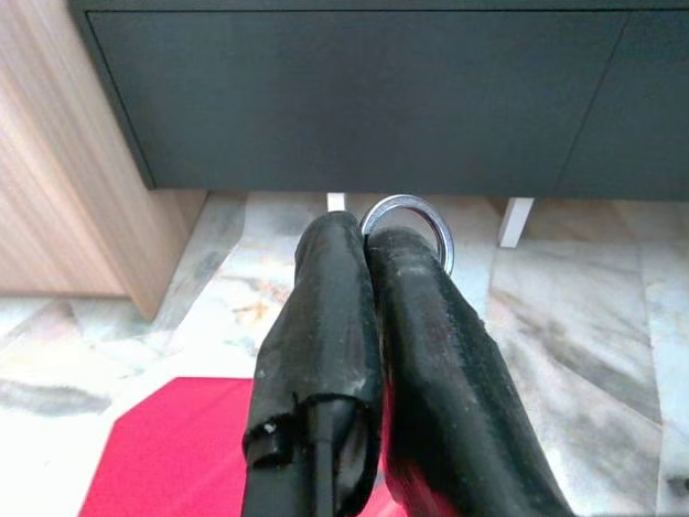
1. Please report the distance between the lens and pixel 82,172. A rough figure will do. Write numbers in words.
Six hundred eighty-nine millimetres
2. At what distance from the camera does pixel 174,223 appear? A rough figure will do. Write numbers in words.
One thousand four millimetres
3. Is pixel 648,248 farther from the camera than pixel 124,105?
Yep
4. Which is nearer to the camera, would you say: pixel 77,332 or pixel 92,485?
Pixel 92,485
